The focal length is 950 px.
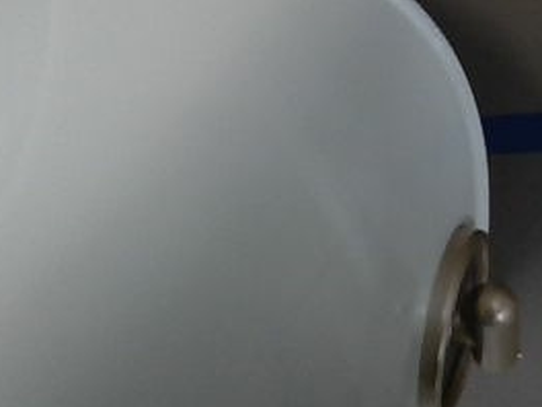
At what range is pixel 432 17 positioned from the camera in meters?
0.194

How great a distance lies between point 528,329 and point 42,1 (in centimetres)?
14.3

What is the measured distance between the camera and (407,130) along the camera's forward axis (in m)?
0.166

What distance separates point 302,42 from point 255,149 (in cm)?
2.6

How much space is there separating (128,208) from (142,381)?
0.077 ft

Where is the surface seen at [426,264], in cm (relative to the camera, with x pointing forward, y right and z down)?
(16.8, 2.8, 1.1)

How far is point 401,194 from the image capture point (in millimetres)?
162

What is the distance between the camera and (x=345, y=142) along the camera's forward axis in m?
0.154

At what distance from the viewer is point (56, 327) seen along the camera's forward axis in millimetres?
121

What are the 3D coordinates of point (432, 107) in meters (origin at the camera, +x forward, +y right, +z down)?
(0.173, 0.030, -0.018)

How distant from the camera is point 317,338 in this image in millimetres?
140

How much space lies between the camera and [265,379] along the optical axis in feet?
0.432

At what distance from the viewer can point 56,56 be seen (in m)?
0.151

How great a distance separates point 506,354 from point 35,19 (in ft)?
0.332

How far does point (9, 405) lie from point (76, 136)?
0.040m

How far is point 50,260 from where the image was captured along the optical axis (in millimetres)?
125

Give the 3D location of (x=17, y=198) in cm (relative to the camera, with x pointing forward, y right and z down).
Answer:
(13.1, -3.3, -0.1)
